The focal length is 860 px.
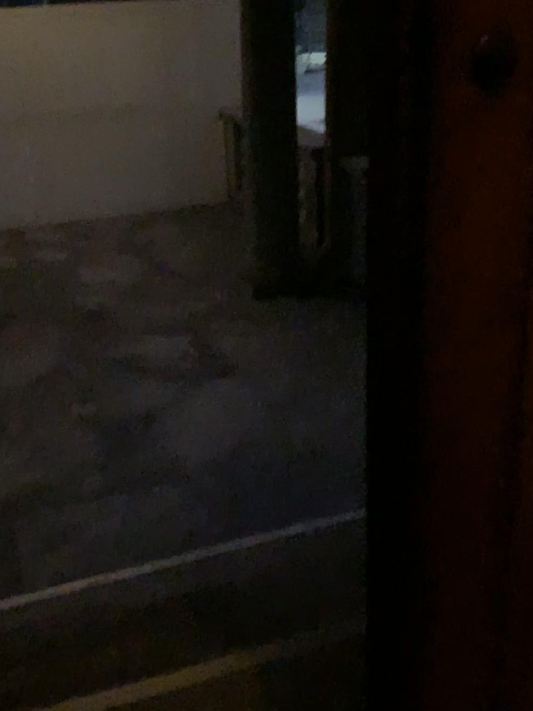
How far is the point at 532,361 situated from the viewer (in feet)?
3.94

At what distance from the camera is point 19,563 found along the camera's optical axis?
145 inches

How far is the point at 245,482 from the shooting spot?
4.23 meters

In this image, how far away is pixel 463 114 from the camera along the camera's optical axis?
3.36 ft

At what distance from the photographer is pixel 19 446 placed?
15.2ft

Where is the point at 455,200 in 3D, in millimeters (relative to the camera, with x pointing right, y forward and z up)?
(234, 1066, 193)

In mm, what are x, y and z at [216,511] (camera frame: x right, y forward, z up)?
(-228, 3997, -707)

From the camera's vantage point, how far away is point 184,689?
2.04 m

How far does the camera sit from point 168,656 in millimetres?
2237

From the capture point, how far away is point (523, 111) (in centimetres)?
105

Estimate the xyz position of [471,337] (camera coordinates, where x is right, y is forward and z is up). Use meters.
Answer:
(0.27, 1.16, 0.02)

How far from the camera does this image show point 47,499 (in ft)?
13.6
